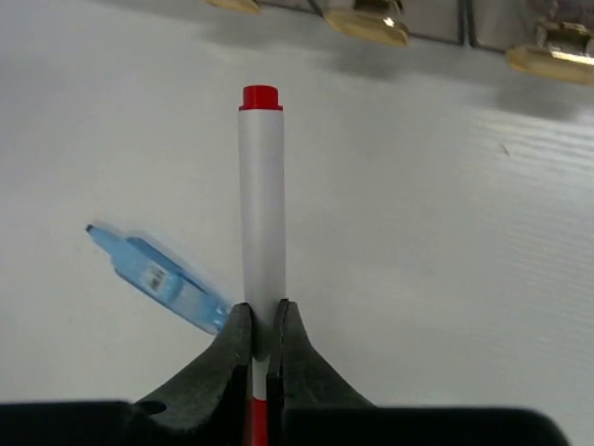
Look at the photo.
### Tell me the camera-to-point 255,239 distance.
13.7 cm

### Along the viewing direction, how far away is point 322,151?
26.3 cm

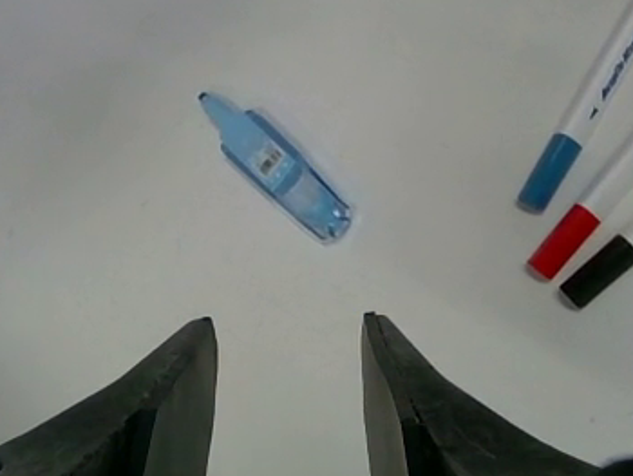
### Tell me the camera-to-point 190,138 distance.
38.7 cm

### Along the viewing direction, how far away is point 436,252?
30.8 cm

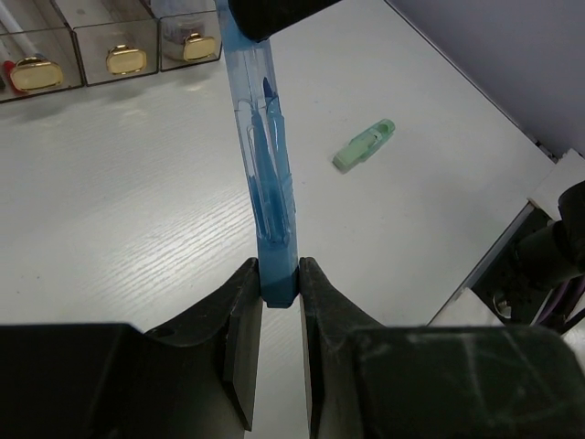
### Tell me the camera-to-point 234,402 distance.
6.3 cm

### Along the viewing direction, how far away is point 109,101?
36.3 cm

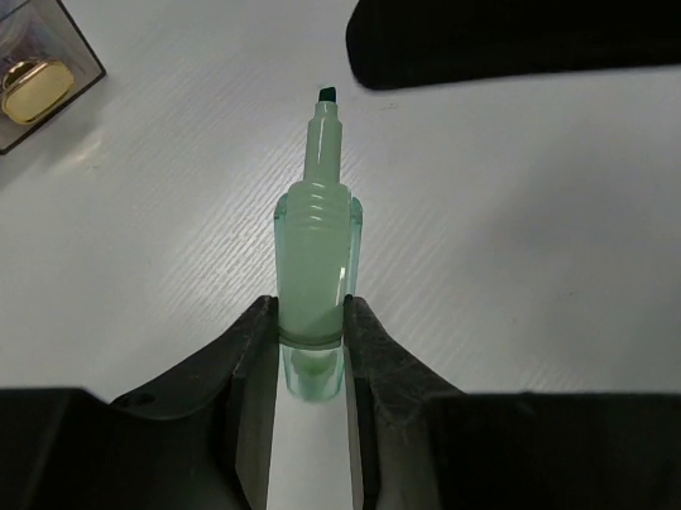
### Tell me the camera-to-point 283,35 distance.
30.8 cm

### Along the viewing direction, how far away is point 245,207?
27.5 cm

